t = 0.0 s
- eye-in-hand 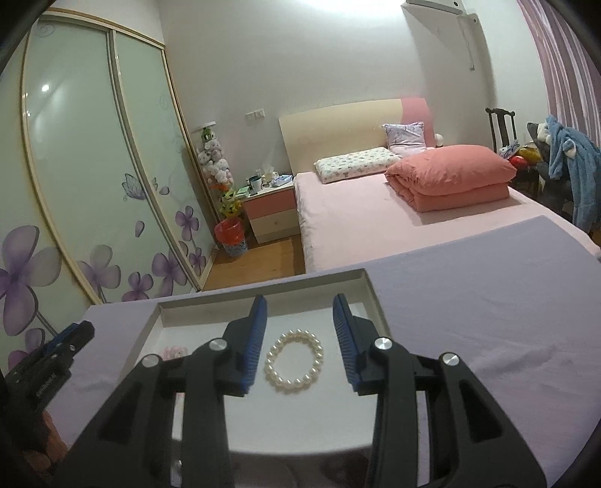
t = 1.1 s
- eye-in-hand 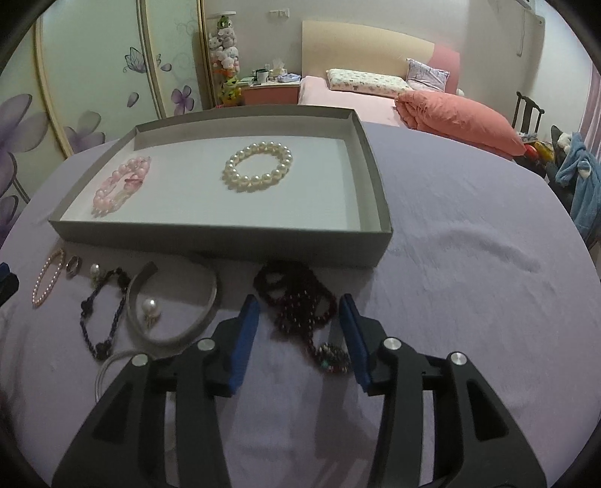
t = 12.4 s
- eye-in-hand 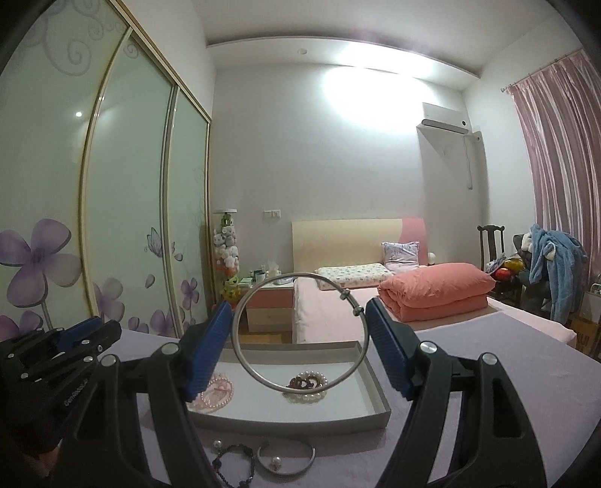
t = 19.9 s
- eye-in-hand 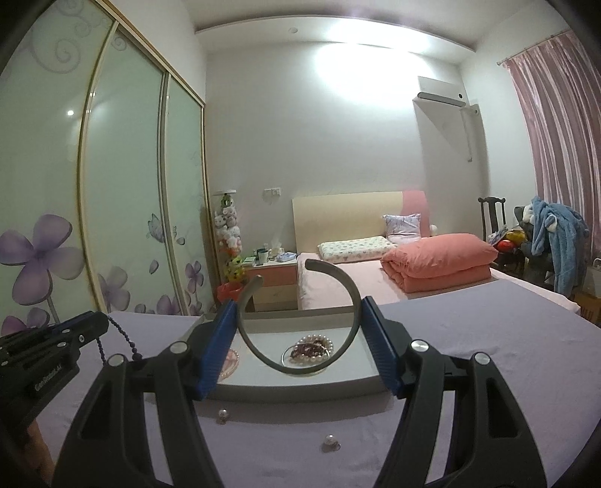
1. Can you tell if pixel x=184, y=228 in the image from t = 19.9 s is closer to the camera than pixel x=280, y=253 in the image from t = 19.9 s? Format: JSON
{"answer": true}
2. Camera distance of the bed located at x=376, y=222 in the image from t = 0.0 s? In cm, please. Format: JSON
{"answer_cm": 103.3}
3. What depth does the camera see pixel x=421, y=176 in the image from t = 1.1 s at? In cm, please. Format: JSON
{"answer_cm": 20.9}
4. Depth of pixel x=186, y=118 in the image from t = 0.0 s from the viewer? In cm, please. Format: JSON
{"answer_cm": 175.9}
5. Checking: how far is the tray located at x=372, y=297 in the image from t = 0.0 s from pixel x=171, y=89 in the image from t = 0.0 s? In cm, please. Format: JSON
{"answer_cm": 235.5}
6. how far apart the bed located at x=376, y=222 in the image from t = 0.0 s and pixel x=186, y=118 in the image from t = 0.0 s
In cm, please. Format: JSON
{"answer_cm": 193.4}
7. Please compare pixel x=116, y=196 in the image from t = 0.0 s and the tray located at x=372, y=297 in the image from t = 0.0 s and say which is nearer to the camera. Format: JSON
{"answer": "tray located at x=372, y=297 in the image from t = 0.0 s"}
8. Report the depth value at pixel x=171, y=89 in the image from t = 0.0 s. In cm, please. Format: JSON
{"answer_cm": 153.0}
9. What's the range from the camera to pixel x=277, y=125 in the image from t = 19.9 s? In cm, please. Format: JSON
{"answer_cm": 216.5}
